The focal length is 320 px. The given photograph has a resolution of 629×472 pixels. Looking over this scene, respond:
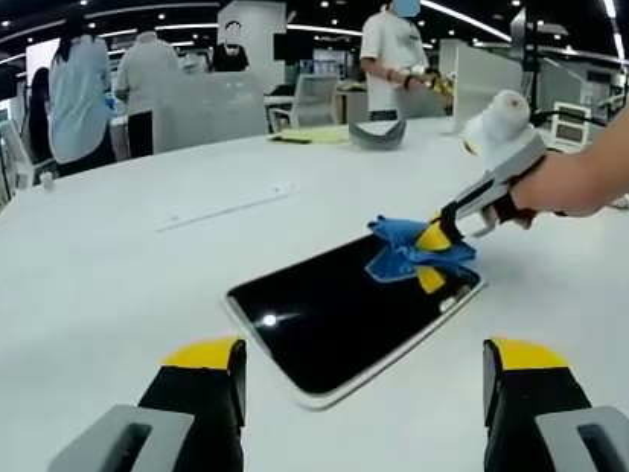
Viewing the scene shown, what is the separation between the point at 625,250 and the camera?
1.066 ft

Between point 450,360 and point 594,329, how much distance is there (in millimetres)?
164

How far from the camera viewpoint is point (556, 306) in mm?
265

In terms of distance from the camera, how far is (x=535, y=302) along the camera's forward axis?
0.910 feet

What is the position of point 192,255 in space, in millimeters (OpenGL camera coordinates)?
(-160, -28, -403)

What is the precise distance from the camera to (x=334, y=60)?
5364 mm

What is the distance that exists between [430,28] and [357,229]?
20.072ft

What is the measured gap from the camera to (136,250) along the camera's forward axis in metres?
0.410

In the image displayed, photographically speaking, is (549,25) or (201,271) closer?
(201,271)

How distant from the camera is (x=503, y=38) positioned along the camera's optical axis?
4.425 metres

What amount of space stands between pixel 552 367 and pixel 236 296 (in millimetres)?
288

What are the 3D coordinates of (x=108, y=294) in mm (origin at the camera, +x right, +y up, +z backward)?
(-243, -75, -320)

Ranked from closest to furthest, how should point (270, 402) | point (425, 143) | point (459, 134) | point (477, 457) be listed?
point (477, 457), point (270, 402), point (425, 143), point (459, 134)

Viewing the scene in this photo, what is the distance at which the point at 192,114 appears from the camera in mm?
1092

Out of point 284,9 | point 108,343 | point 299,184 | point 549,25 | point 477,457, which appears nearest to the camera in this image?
point 477,457

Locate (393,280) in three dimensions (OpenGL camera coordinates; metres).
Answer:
(0.083, -0.048, -0.333)

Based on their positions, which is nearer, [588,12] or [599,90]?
[588,12]

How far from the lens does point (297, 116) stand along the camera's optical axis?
2.701 metres

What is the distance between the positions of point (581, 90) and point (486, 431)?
7019 mm

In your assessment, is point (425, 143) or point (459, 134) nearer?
point (425, 143)

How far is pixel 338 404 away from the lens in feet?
0.691

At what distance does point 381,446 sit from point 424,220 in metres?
0.357

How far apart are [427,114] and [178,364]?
1903 millimetres
